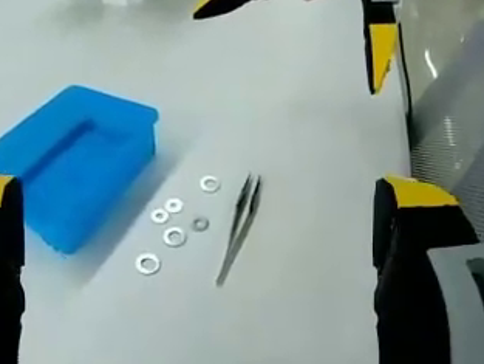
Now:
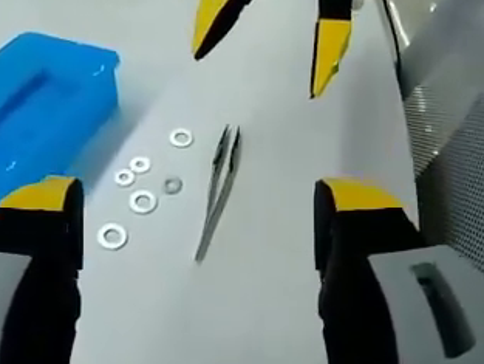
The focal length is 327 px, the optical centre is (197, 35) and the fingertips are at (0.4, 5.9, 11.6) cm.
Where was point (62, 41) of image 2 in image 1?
[106, 95]
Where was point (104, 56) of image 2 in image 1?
[145, 112]
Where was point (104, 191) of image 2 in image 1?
[141, 226]
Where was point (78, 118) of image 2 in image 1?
[120, 166]
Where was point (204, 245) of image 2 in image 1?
[225, 272]
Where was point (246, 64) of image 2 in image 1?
[272, 118]
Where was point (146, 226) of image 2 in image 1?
[176, 257]
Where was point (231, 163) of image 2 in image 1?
[251, 206]
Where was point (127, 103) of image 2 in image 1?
[163, 152]
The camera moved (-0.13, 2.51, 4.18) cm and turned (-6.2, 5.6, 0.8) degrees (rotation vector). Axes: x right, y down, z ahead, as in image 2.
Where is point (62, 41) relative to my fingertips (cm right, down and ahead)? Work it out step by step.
In image 1: (106, 95)
Lens distortion: too large to triangulate
Depth ≈ 29.4 cm
Right of the camera ≈ -12.8 cm
Down from the camera ≈ 0.6 cm
From the fingertips = (right, down, depth) − fingertips = (-12.8, 0.6, 29.4) − (0.4, 5.9, 11.6) = (-13.2, -5.3, 17.8) cm
Between the fingers? no
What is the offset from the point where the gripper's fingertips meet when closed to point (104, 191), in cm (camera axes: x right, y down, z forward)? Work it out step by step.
In image 1: (141, 226)
Lens distortion: too large to triangulate
Depth ≈ 21.3 cm
Right of the camera ≈ -6.8 cm
Down from the camera ≈ 11.4 cm
From the fingertips = (right, down, depth) − fingertips = (-6.8, 11.4, 21.3) − (0.4, 5.9, 11.6) = (-7.2, 5.5, 9.7) cm
Between the fingers? no
